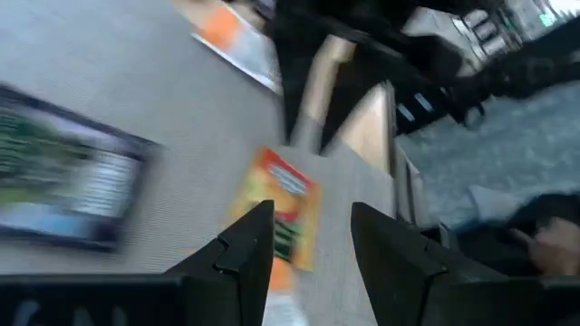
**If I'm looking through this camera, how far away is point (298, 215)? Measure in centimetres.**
22.4

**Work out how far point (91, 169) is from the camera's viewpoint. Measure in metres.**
0.143

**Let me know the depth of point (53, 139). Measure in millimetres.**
138

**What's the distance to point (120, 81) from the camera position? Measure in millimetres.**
175

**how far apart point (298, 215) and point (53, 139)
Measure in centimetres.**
15.4

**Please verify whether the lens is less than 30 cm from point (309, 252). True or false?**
True

